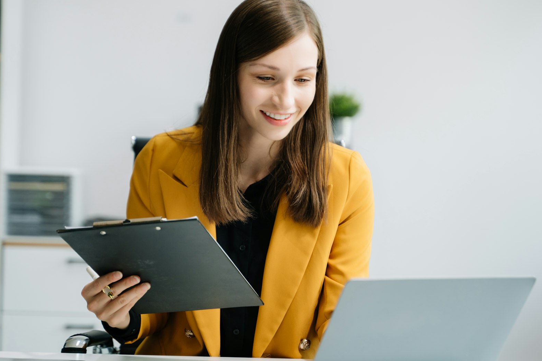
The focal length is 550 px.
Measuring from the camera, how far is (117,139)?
2.91m

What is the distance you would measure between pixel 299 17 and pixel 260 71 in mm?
152

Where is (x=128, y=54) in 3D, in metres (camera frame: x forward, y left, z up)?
(2.91, 0.76, 0.67)

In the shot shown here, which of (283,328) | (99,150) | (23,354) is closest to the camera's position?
(23,354)

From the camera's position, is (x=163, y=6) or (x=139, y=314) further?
(x=163, y=6)

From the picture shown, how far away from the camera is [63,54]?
2899 millimetres

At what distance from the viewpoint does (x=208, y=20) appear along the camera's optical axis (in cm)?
293

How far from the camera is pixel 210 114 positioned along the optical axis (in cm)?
131

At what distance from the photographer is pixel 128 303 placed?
3.30 feet

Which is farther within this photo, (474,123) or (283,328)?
(474,123)

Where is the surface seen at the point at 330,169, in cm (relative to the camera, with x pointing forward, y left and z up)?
(133, -14, 3)

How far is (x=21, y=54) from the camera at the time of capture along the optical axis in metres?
2.88

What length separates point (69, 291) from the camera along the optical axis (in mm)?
2510

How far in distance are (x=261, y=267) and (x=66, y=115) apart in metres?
2.01

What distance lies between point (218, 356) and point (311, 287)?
0.82 feet

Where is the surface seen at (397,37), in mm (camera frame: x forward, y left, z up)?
(2932, -662, 752)

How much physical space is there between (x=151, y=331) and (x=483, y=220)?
217 cm

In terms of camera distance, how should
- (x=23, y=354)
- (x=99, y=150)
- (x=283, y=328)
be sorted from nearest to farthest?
(x=23, y=354)
(x=283, y=328)
(x=99, y=150)

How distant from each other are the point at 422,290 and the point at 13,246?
228cm

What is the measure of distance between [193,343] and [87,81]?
2.06 meters

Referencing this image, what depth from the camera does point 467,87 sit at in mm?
2927

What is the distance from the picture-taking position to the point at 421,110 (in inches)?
116
